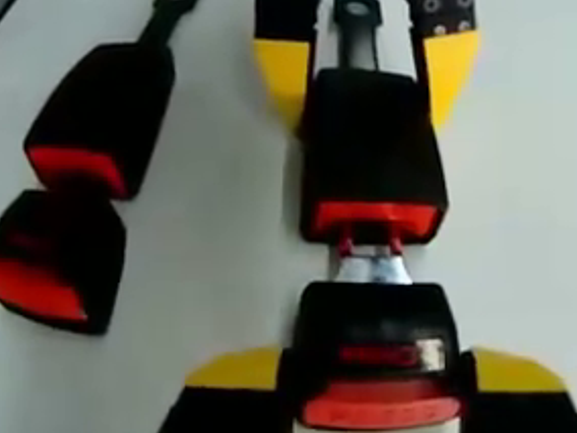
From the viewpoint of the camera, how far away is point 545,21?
9.12 inches

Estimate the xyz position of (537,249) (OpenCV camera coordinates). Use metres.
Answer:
(0.101, 0.016, 0.157)

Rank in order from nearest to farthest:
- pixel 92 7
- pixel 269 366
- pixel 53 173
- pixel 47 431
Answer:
pixel 269 366 → pixel 47 431 → pixel 53 173 → pixel 92 7

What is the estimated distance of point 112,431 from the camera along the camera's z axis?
0.423ft

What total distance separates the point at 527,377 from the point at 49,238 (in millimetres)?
146

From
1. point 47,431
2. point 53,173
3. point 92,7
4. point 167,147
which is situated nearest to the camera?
point 47,431

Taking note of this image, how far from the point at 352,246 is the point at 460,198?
0.188 ft

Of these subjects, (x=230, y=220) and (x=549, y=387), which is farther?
(x=230, y=220)

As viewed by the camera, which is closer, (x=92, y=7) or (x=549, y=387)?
(x=549, y=387)

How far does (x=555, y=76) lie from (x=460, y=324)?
0.163 m

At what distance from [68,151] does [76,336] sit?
68mm

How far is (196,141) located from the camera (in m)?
0.184

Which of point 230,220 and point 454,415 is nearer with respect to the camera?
point 454,415

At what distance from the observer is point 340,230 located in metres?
0.148

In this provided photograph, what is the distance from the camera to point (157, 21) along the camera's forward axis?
0.219m

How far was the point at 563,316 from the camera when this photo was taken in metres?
0.143

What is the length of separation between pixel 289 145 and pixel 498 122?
0.337 feet

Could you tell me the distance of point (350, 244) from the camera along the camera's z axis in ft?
0.476

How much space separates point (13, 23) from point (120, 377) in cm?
25.0

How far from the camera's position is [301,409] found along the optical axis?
114 mm

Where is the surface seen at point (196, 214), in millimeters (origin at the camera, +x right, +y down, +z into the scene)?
(-37, 0, 168)

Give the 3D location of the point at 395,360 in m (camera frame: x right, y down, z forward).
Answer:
(0.028, 0.040, 0.112)

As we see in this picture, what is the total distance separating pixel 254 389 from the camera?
0.093 m
